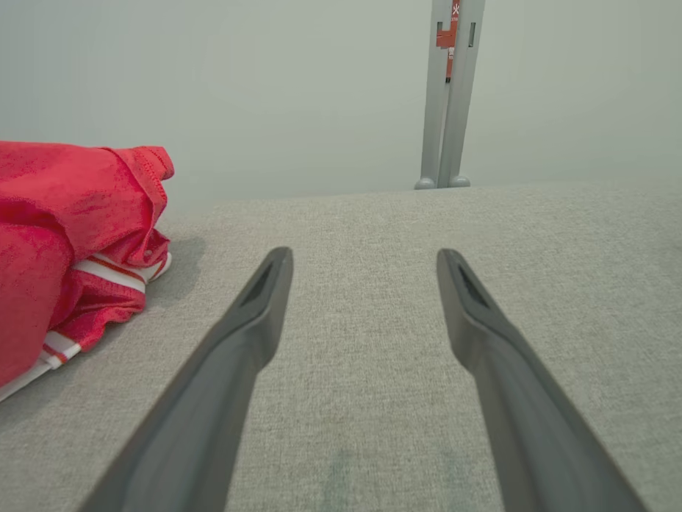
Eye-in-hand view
(1) Can you tell if the spot at (189, 299) is more than 0.52 meters away from the camera? (Y/N)
Solution: N.
(2) How far from the camera would you say the spot at (483, 170) is? Reply in plain English.
Solution: Looks like 0.671 meters.
(3) Distance from the spot at (251, 476) to the spot at (483, 170)? Reply in plain English.
Solution: About 0.654 meters, straight-line.
(4) the depth at the spot at (46, 324)? Reply in plain English.
Solution: 0.197 meters from the camera.
(5) At what distance from the camera does the spot at (264, 385) appear? Reply in plain English.
Solution: It's 0.192 meters away.
(6) I want to know how far the spot at (334, 392) is from the camera. Reply in plain English.
Solution: Depth: 0.186 meters.
